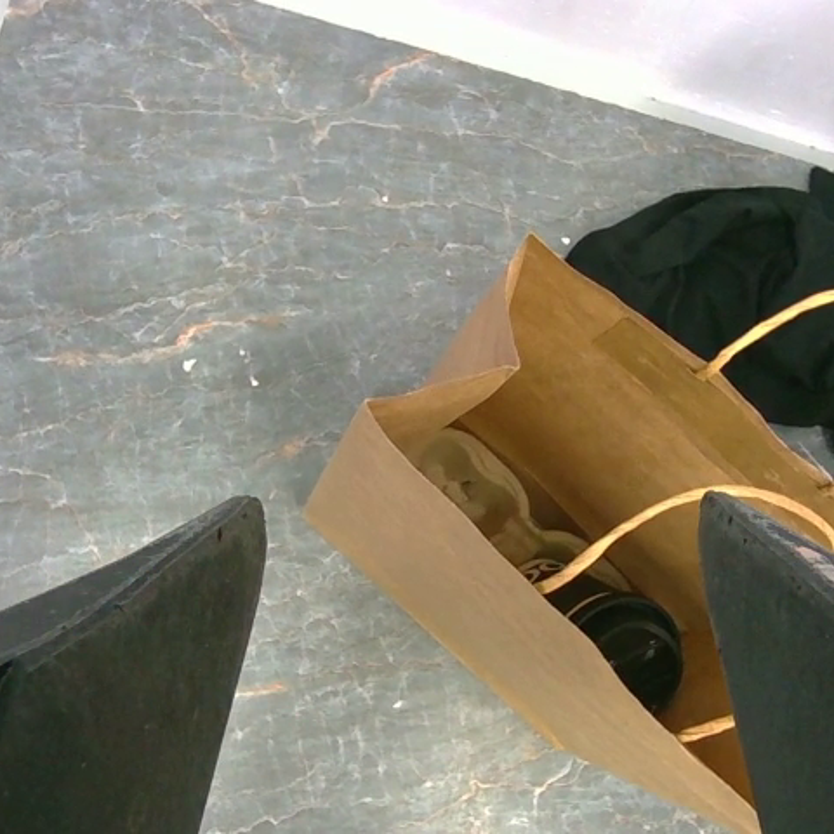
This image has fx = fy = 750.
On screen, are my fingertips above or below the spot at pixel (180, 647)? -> In the 2D image, the fingertips are above the spot at pixel (180, 647).
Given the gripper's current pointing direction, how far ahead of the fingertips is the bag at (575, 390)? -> 17.3 cm along the approach axis.
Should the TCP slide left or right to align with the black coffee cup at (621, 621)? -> Right, that's it.
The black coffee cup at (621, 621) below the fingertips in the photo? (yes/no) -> Yes.
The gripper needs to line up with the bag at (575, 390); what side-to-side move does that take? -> Best guess: 4.8 cm right.
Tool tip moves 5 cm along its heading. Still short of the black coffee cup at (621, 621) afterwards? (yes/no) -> Yes
